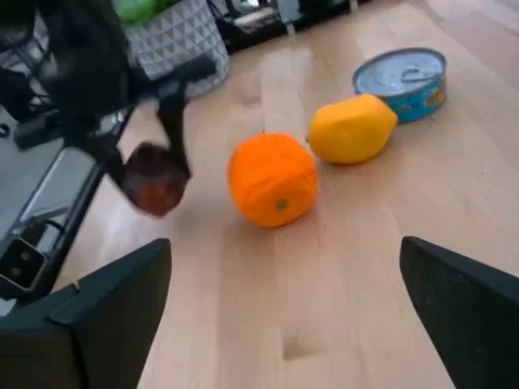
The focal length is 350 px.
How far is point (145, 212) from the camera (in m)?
0.335
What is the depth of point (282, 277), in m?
0.262
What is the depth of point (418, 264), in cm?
9.6
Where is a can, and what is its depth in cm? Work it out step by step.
Location: (401, 76)
Opposite edges: (354, 85), (444, 85)
Size in the image = 444 - 354 = 90 px
Actual size ≈ 8.1 cm
Distance = focal length * actual size / size in the image = 350 * 8.1 / 90 = 31.5 cm
